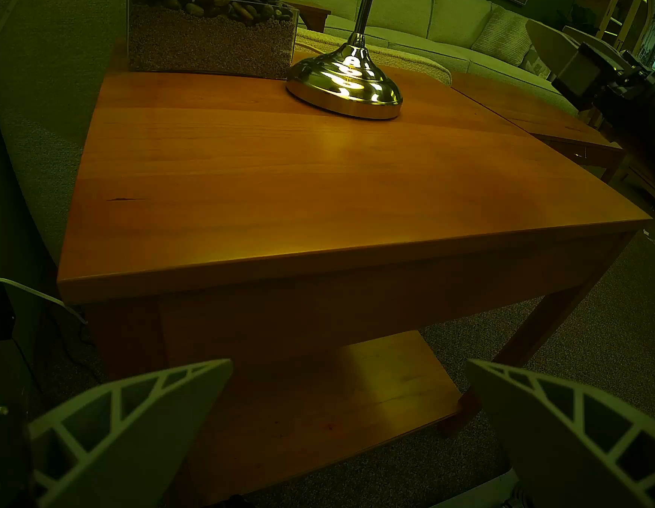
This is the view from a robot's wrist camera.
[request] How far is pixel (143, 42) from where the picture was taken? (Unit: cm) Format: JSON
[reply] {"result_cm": 38.2}
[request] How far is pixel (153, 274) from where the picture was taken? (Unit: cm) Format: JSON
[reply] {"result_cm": 18.8}
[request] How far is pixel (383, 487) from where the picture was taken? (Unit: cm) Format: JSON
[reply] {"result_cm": 74.7}
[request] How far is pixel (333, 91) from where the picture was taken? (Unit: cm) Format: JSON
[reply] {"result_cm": 39.8}
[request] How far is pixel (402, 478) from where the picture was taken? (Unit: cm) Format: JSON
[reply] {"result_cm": 76.4}
